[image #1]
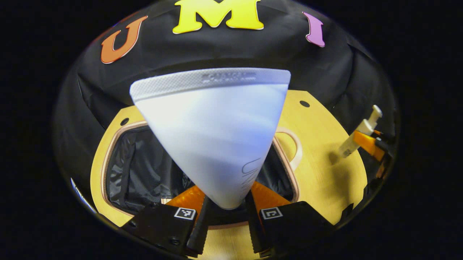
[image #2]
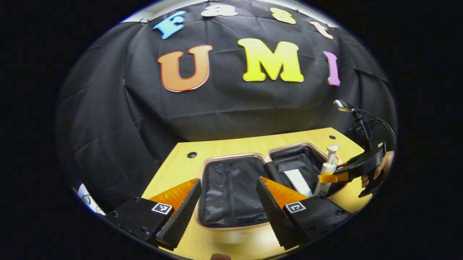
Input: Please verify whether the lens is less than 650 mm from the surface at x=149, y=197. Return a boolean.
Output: True
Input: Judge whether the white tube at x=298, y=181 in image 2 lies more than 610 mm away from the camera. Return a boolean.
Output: False
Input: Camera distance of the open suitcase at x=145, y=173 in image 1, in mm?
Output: 199
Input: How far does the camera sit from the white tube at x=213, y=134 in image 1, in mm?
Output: 46
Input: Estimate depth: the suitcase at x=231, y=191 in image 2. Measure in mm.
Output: 290
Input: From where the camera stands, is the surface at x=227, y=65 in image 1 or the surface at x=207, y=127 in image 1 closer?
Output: surface at x=207, y=127 in image 1
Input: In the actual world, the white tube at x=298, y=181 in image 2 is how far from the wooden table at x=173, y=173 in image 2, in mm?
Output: 466
